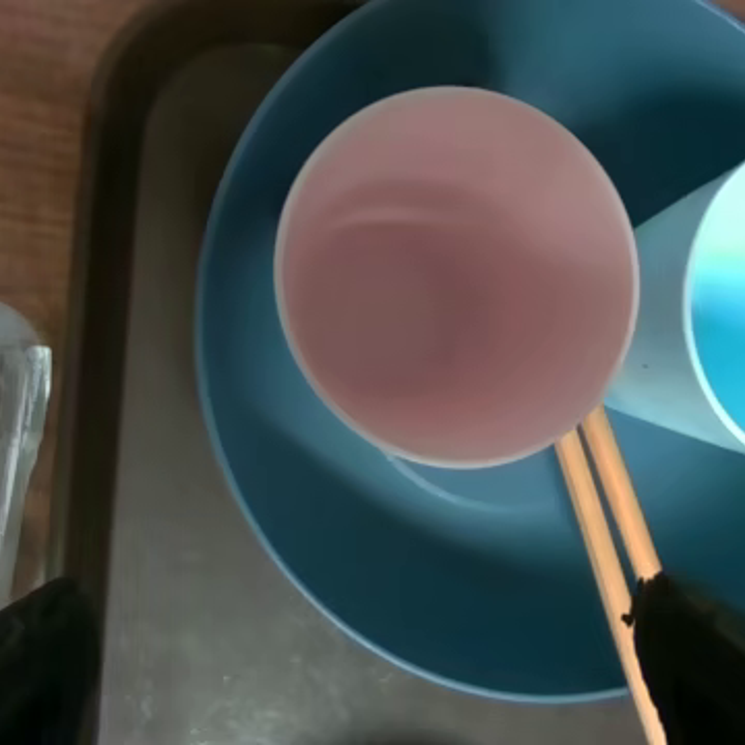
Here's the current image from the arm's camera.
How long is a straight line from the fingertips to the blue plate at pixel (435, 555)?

The separation between the fingertips and the blue plate at pixel (435, 555) measures 0.122 meters.

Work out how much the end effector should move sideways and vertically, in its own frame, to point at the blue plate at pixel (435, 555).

To line the gripper up with the blue plate at pixel (435, 555) in its own frame, it should move 0.024 meters right and 0.073 meters down.

